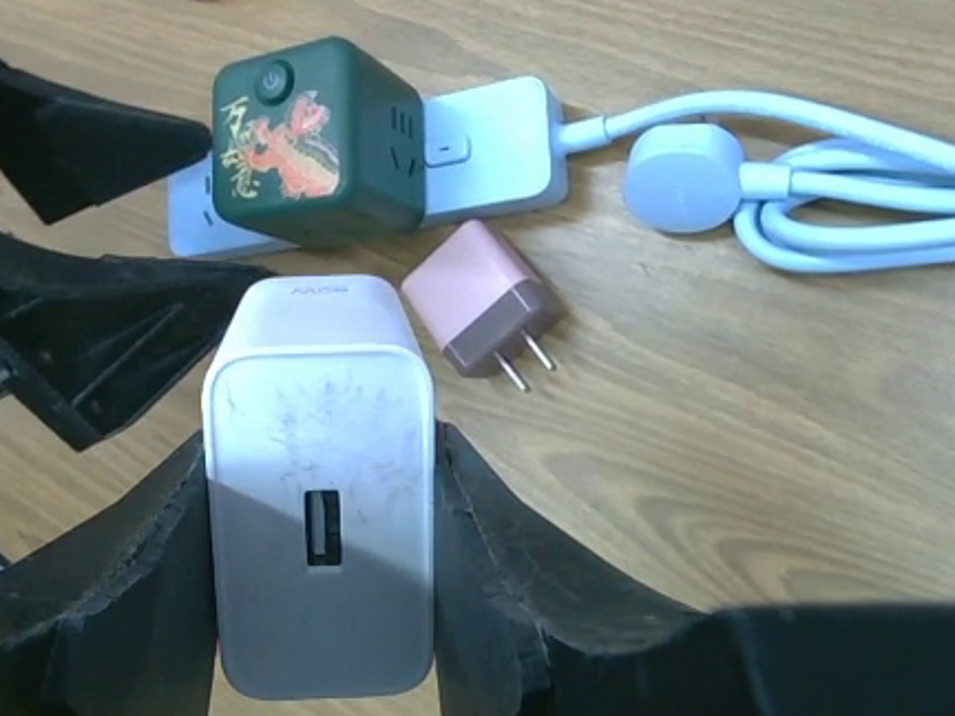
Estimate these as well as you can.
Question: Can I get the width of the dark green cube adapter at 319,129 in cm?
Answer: 7.4 cm

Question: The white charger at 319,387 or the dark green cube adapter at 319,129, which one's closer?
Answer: the white charger

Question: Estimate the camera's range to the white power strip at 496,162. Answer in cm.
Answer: 30.9 cm

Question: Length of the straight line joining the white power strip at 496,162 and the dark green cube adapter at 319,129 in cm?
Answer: 6.9 cm

